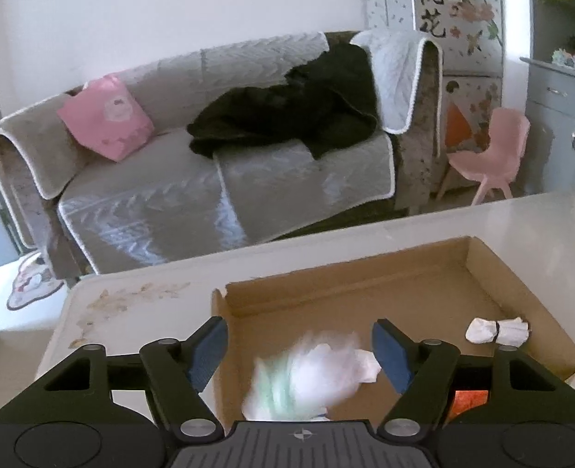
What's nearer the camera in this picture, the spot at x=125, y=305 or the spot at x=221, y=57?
spot at x=125, y=305
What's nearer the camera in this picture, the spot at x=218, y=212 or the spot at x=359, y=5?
spot at x=218, y=212
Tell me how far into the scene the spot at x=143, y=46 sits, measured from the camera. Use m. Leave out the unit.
1.4
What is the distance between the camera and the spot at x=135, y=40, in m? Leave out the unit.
1.3
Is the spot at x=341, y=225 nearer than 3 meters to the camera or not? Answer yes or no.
yes
